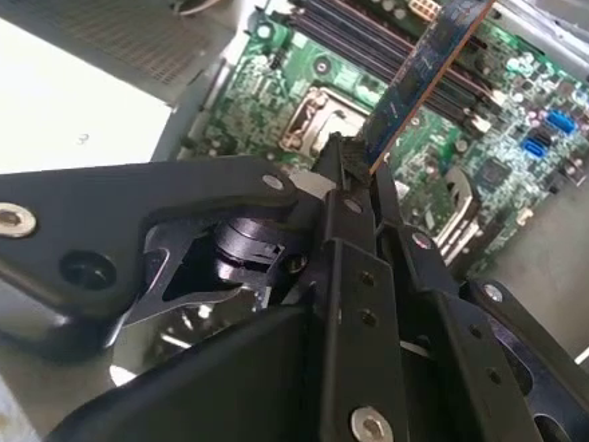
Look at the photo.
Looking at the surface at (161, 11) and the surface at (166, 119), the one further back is the surface at (161, 11).
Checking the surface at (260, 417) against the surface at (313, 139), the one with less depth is the surface at (260, 417).
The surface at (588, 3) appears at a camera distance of 26cm.
